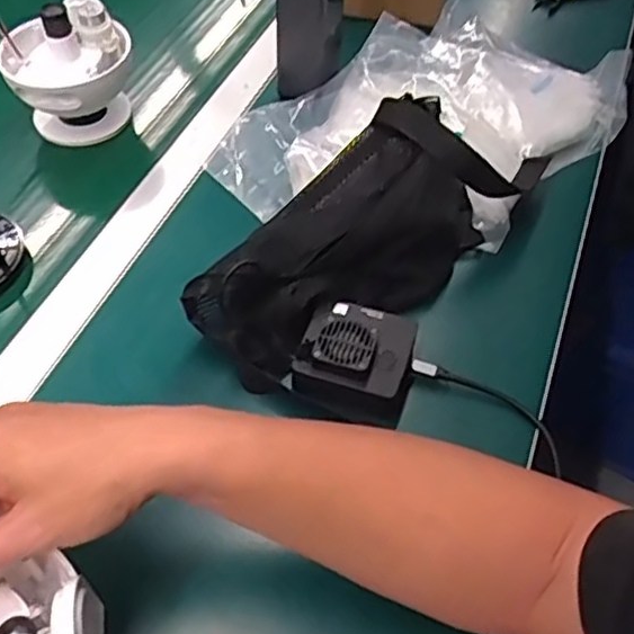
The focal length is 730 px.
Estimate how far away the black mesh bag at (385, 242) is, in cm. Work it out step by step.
Edges: (236, 361), (468, 144)
Real size ≈ 24.9 cm
Size in pixels = √((468 − 236)² + (361 − 144)²) = 318 px
Distance = focal length × real size / size in pixels = 730 × 24.9 / 318 = 57.2 cm
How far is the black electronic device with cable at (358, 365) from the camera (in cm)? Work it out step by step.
Edges: (299, 344), (411, 381)
Real size ≈ 8.6 cm
Size in pixels = √((411 − 299)² + (381 − 344)²) = 118 px
Distance = focal length × real size / size in pixels = 730 × 8.6 / 118 = 53.2 cm
